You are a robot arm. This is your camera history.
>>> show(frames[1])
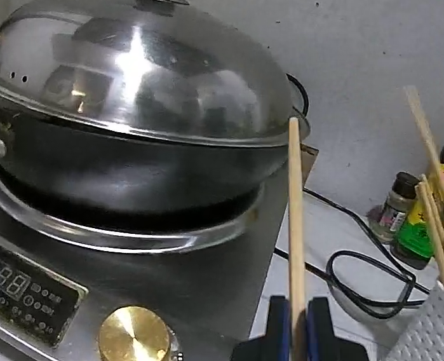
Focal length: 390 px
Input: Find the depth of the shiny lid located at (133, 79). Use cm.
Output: 23.5
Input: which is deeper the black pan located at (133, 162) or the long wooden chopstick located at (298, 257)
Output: black pan
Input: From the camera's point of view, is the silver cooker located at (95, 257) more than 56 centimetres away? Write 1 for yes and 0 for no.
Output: 0
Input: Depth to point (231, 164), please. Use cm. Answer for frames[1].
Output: 25.5
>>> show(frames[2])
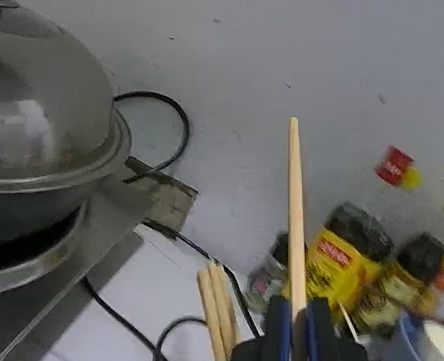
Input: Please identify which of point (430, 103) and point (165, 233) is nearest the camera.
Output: point (430, 103)
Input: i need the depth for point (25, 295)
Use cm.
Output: 24.2
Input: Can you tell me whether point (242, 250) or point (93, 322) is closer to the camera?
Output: point (93, 322)
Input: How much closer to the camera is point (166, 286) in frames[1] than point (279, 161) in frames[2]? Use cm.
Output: 25.4
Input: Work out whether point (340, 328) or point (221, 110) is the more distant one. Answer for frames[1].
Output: point (340, 328)
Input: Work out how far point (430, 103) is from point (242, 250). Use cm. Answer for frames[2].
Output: 32.8
